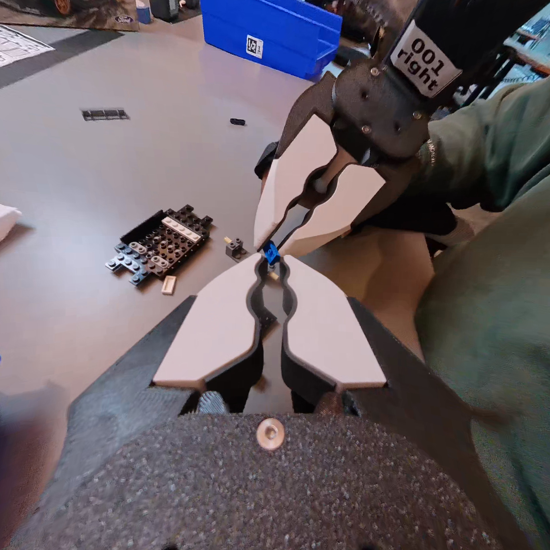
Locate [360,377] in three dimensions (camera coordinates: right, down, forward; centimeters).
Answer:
(2.4, 2.9, 6.4)

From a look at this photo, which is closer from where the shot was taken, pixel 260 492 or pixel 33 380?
pixel 260 492

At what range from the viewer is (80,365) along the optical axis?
151 mm

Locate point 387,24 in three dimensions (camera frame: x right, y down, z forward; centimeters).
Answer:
(41.6, -92.8, 85.4)

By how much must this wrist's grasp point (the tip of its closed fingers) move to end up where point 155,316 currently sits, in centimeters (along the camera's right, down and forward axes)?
(-9.1, 4.2, 3.5)

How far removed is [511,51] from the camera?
2304mm

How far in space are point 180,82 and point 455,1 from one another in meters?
0.43

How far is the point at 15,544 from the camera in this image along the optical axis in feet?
0.13

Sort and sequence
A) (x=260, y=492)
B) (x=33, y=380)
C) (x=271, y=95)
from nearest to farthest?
(x=260, y=492), (x=33, y=380), (x=271, y=95)

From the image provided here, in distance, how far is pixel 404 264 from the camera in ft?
0.89

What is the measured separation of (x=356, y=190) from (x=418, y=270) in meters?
0.17

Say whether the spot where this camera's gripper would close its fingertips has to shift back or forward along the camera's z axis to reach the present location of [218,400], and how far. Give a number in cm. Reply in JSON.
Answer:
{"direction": "back", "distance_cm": 8.6}

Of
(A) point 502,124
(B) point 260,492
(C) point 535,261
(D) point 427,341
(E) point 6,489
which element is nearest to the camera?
(B) point 260,492

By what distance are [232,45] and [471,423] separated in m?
0.78

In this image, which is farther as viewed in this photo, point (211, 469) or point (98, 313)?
point (98, 313)

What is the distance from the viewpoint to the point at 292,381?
73mm

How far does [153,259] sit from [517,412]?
0.28 metres

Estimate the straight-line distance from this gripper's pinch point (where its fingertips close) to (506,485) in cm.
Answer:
22.0

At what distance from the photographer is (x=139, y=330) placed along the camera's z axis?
171 mm

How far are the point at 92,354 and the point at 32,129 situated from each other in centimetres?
28.0

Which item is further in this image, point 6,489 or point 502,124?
point 502,124

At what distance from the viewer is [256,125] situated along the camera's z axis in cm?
37.3

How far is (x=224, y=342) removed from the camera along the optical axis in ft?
0.24

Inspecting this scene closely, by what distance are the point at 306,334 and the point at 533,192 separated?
0.25m

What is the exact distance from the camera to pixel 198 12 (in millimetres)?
686

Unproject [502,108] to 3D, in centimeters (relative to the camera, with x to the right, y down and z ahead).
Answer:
(26.0, -19.1, 26.4)

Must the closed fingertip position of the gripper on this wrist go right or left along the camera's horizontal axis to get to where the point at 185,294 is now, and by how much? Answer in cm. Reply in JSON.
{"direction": "left", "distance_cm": 7.4}
